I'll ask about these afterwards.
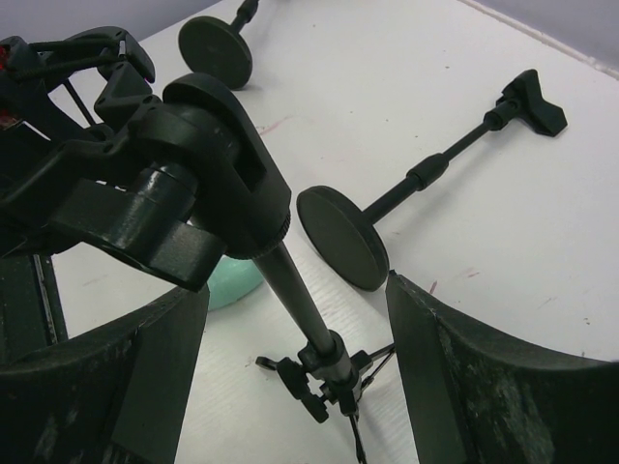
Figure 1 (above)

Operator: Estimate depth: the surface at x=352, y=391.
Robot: Approximately 241 millimeters.
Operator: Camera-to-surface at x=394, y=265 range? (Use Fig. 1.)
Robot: Approximately 385 millimeters.
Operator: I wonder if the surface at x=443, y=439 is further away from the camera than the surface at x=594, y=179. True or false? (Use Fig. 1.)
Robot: False.
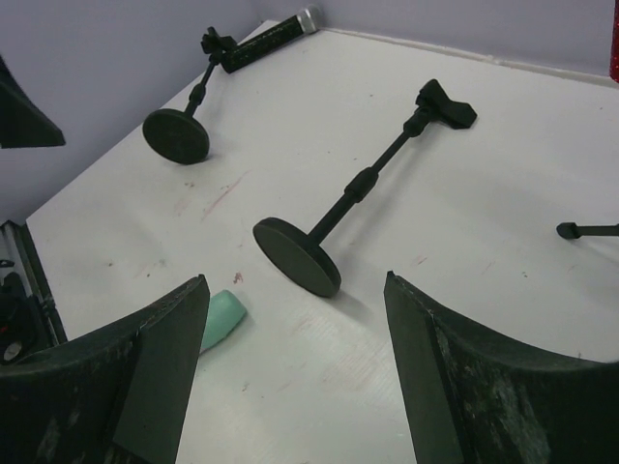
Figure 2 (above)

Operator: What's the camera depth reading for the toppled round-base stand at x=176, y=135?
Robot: Approximately 620 millimeters.
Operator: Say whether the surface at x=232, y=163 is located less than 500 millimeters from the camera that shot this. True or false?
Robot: False.
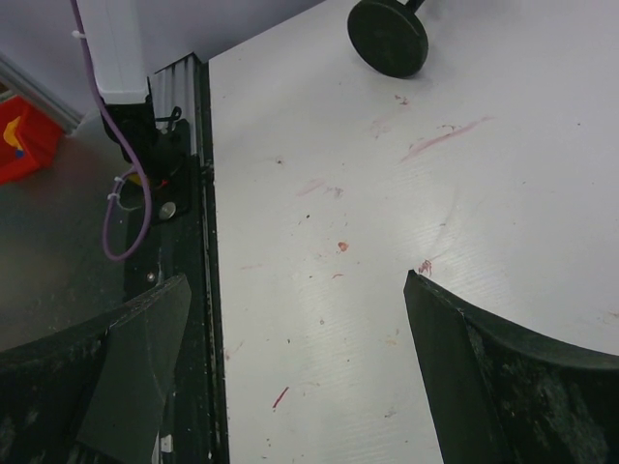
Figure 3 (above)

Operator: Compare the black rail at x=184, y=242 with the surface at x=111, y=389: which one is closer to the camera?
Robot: The surface at x=111, y=389.
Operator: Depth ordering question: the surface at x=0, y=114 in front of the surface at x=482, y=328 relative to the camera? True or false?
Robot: False.
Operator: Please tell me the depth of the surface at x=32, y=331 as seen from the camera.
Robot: Approximately 546 millimeters.
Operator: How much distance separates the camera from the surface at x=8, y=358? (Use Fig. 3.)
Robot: Approximately 73 millimeters.
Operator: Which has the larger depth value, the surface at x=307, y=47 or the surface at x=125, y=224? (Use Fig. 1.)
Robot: The surface at x=307, y=47.
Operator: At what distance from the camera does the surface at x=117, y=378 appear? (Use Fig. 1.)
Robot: Approximately 81 millimeters.
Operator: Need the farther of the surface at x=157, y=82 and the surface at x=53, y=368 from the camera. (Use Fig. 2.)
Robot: The surface at x=157, y=82.
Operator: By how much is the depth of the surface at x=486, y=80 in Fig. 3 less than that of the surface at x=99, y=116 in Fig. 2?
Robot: 371 millimeters.
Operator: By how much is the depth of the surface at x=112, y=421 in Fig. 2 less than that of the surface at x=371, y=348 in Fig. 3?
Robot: 282 millimeters.
